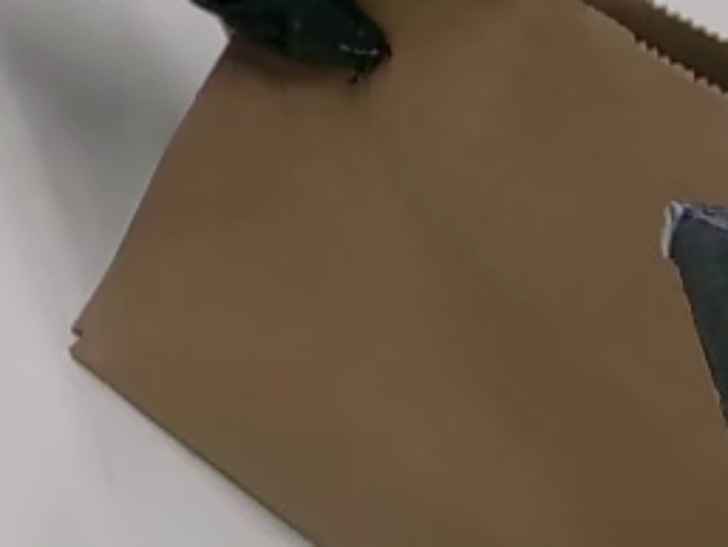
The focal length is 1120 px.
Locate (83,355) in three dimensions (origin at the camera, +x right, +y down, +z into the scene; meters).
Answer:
(-0.073, 0.022, 0.288)

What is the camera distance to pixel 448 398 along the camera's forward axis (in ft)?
0.81

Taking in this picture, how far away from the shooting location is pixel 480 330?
9.26 inches

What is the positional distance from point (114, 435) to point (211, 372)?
0.117 feet

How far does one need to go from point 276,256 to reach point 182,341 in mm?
38

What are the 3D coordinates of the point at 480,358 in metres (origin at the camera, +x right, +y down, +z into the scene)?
(0.023, 0.017, 0.238)

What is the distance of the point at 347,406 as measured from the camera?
259mm

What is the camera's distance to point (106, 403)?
11.49 inches

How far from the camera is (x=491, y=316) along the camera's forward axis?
23.2 centimetres

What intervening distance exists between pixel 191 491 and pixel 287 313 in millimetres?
60

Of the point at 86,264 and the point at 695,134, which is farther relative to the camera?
the point at 86,264

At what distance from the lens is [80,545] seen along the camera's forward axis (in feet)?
0.88

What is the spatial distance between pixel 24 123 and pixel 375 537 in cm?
15.8

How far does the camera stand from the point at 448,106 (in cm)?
22.1

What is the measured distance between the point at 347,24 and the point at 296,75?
0.79 inches

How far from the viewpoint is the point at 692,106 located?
19.7cm

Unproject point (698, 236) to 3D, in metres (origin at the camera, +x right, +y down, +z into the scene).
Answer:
(0.029, -0.004, 0.105)

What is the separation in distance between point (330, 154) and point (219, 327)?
0.178 ft

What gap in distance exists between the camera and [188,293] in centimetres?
26.7
